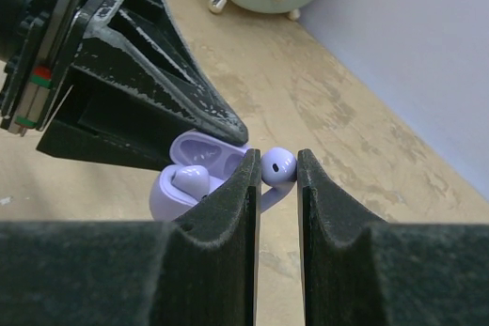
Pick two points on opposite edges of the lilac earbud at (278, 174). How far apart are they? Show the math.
Actual size ≈ 2.2 cm
Opposite edges: (278, 147), (279, 200)
Size in pixels = sqrt((279 - 278)^2 + (200 - 147)^2) = 53 px
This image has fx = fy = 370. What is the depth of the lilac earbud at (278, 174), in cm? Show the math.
Depth = focal length * actual size / size in pixels = 370 * 2.2 / 53 = 15.4 cm
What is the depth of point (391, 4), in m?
0.57
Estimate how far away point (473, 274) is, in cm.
3.2
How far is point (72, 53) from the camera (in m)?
0.14
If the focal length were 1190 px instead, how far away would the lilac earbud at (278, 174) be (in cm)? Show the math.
Depth = focal length * actual size / size in pixels = 1190 * 2.2 / 53 = 49.4 cm
